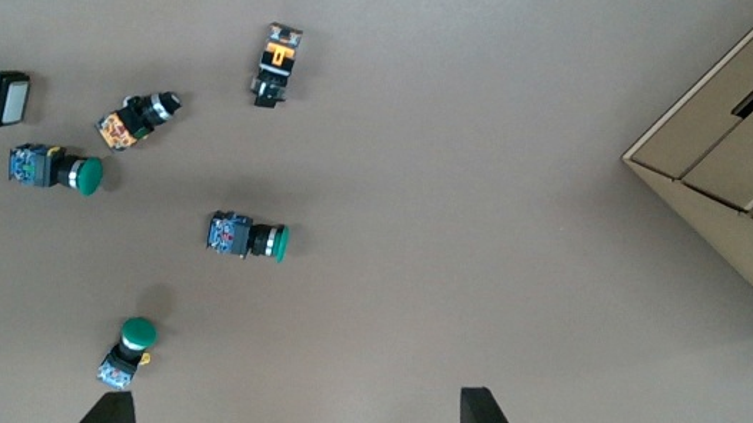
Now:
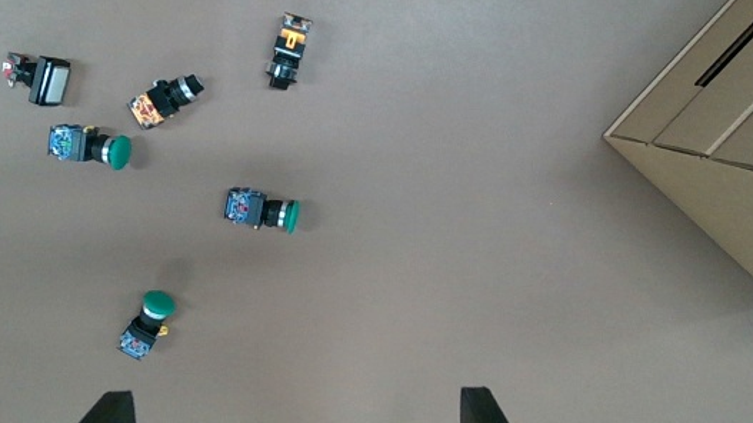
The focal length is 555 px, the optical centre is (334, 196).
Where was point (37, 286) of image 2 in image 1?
[8, 313]
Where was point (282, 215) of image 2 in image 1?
[270, 243]
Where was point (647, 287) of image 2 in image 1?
[658, 313]
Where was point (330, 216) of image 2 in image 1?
[323, 241]
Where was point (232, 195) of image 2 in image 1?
[215, 222]
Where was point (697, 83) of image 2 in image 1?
[735, 112]
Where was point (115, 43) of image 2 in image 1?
[78, 54]
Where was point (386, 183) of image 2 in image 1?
[384, 207]
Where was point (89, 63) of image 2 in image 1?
[50, 75]
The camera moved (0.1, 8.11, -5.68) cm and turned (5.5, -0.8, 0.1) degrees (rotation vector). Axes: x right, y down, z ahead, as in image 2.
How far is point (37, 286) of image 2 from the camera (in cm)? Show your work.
Same point in image 1: (8, 313)
Lens distortion: small
Without the rotation = (8, 313) rotated by (-5.5, 0.8, -0.1) degrees = (11, 369)
Parallax in y = 369 − 286 = 83 px
Pixels from centre = 369 − 196 = 173 px
Depth = (focal length × move down − pixels from centre × move ahead) ÷ parallax = (555 × 8.11 − 173 × (-5.68)) ÷ 83 = (4501.05 − (-982.64)) ÷ 83 = 5483.69 ÷ 83 = 66.1 cm
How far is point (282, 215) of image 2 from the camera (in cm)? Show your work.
Same point in image 1: (270, 243)
Lens distortion: small
Without the rotation = (270, 243) rotated by (-5.5, 0.8, -0.1) degrees = (277, 297)
Parallax in y = 297 − 215 = 82 px
Pixels from centre = 297 − 196 = 101 px
Depth = (focal length × move down − pixels from centre × move ahead) ÷ parallax = (555 × 8.11 − 101 × (-5.68)) ÷ 82 = (4501.05 − (-573.68)) ÷ 82 = 5074.73 ÷ 82 = 61.9 cm
